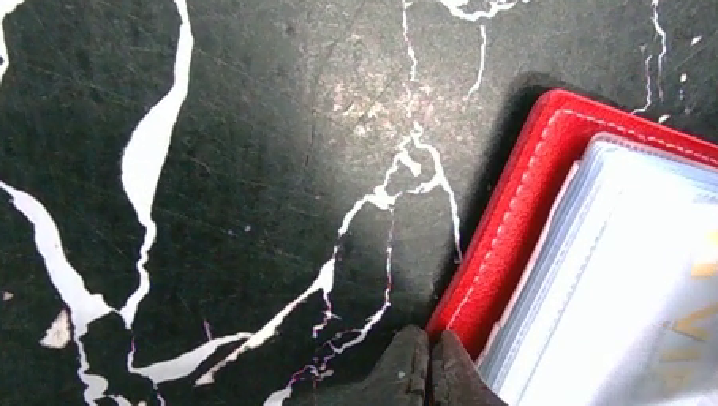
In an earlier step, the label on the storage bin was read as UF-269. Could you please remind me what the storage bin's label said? UF-269
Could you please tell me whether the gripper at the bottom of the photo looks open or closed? The gripper looks closed, with its two fingertips together.
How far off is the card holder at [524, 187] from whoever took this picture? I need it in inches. 5.2
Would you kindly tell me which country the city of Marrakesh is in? Morocco
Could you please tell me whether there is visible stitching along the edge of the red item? Yes, there is a line of stitching along its edge.
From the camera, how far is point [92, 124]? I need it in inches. 4.4
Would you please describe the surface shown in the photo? It is a dark, marble-patterned surface with white veins.
